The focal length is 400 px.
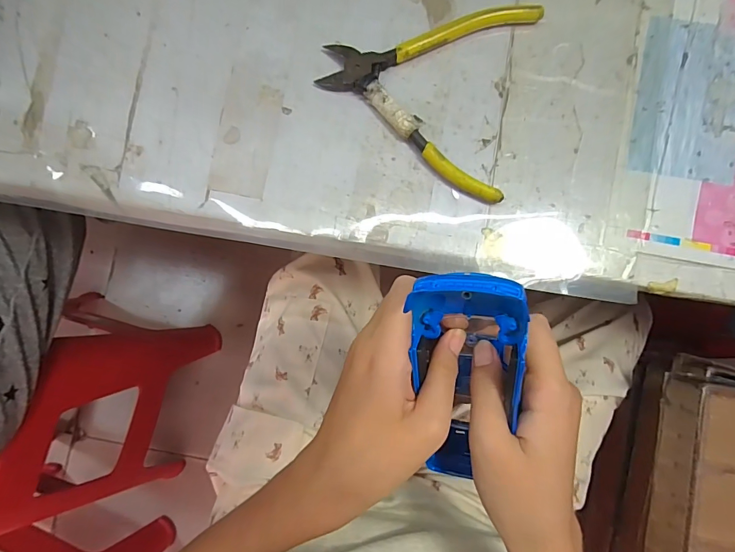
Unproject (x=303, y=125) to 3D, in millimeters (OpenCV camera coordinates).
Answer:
(-43, -103, 284)

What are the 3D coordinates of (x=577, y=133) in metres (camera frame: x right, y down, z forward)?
(0.142, -0.096, 0.270)

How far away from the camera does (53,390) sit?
60.9 centimetres

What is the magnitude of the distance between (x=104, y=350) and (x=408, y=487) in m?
0.588

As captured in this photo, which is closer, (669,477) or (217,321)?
(669,477)

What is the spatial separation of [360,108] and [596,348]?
1.353 ft

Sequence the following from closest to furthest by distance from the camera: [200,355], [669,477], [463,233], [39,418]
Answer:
[463,233], [669,477], [39,418], [200,355]

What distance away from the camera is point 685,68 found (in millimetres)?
268

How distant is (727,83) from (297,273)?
0.409 metres

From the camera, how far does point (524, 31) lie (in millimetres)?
278

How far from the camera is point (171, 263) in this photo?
106.4cm

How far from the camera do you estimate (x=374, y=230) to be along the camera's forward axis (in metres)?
0.272

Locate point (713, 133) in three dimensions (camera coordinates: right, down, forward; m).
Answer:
(0.229, -0.094, 0.261)

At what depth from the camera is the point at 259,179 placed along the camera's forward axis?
0.282m

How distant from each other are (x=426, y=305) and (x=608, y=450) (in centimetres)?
52.5

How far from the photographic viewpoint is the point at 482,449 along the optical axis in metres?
0.190

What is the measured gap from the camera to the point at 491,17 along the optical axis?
27.3 centimetres

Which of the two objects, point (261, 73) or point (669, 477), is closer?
point (261, 73)

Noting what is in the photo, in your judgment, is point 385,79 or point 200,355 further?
point 200,355

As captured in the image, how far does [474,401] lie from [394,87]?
0.212m

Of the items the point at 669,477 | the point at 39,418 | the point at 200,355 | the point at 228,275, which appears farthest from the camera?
the point at 228,275

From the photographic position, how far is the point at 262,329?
19.82 inches

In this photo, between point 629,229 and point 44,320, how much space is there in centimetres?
63.1
